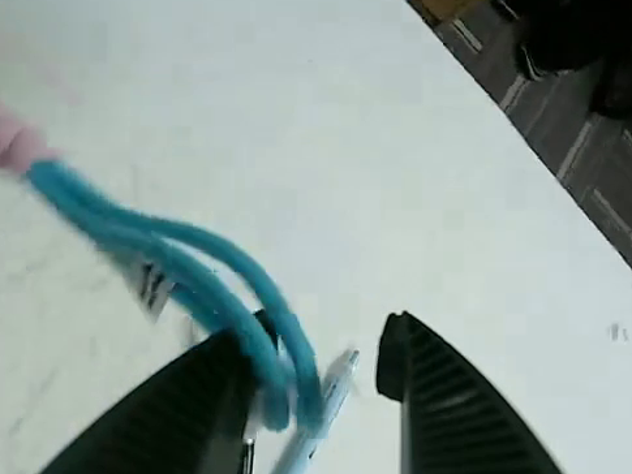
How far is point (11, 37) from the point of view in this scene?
321 mm

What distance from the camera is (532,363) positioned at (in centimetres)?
43.8

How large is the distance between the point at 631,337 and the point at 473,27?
48.87 inches

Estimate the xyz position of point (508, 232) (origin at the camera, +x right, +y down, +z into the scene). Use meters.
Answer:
(0.148, -0.003, 0.454)

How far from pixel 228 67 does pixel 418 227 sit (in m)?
0.169

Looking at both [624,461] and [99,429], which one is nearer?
[99,429]

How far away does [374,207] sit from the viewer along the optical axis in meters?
0.404

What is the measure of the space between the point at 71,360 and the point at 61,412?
0.026m

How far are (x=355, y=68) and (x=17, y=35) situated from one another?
0.214 m

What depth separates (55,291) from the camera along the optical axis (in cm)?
30.5

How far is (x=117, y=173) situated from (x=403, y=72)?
0.733 ft

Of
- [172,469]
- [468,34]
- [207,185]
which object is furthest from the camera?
[468,34]

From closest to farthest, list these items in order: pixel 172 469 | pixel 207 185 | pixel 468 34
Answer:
pixel 172 469 < pixel 207 185 < pixel 468 34

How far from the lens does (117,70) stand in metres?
0.343

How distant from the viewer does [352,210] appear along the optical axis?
395 millimetres

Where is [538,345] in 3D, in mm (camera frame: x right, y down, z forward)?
(168, 82, 444)

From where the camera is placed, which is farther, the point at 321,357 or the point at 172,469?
the point at 321,357

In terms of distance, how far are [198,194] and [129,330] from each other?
8.8 centimetres

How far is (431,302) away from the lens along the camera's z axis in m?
0.409

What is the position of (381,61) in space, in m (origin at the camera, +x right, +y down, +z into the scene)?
(0.047, -0.127, 0.432)

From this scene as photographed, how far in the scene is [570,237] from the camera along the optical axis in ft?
1.581

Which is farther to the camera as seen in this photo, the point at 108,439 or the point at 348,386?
the point at 348,386

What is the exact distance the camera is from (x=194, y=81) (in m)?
0.364
